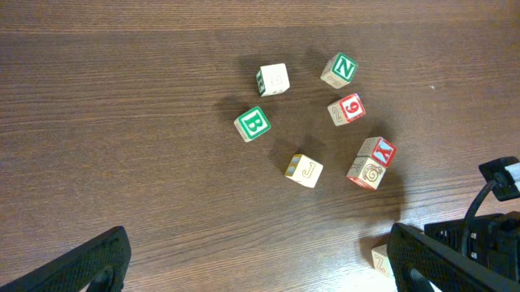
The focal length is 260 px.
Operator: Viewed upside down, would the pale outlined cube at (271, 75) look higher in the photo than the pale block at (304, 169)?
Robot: No.
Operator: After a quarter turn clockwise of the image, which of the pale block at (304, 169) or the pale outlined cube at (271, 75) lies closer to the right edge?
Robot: The pale outlined cube.
